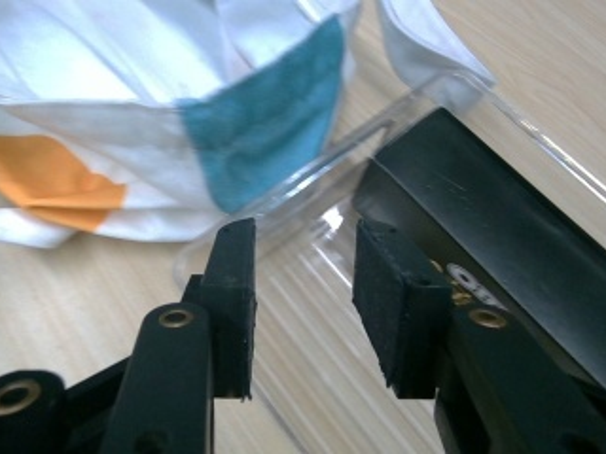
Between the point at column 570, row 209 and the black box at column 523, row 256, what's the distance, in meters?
0.108 m
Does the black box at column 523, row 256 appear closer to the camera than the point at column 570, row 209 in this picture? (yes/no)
Yes
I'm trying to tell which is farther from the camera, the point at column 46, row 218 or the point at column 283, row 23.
The point at column 283, row 23
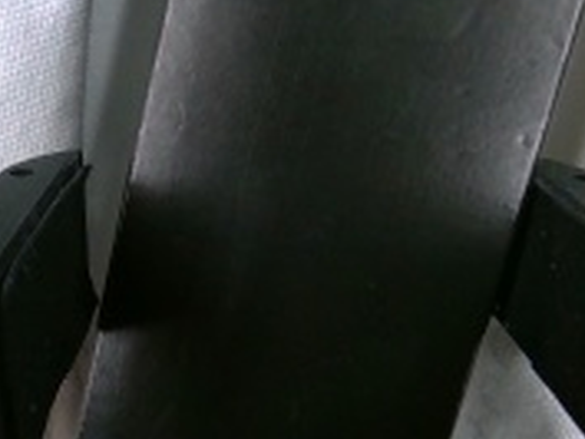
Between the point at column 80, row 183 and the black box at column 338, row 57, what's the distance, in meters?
0.037 m
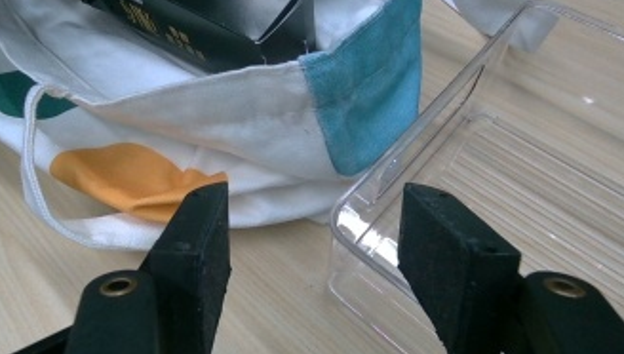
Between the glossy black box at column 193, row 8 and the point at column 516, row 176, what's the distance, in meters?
0.202 m
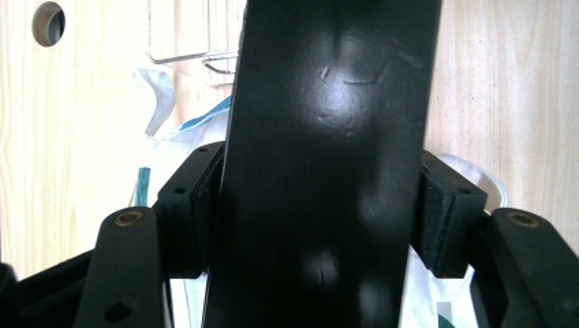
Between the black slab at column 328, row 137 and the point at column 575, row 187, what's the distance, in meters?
0.229 m
